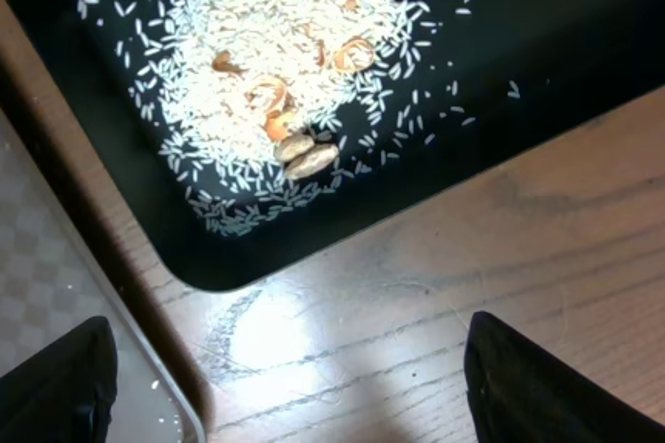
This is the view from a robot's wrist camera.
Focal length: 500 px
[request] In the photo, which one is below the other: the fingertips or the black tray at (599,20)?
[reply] the fingertips
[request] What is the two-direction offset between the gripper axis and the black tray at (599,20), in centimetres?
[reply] right: 14.1, then up: 4.2
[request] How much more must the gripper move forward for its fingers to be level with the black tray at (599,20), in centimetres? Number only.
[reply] 15.9
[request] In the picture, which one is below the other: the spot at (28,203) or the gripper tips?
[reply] the gripper tips
